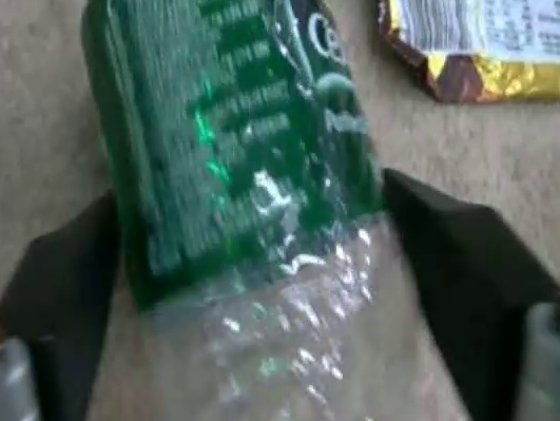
far object the long yellow-silver wrapper at 501,14 vs the spot at 451,353 = The long yellow-silver wrapper at 501,14
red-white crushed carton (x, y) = No red-white crushed carton visible
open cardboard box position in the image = Not in frame
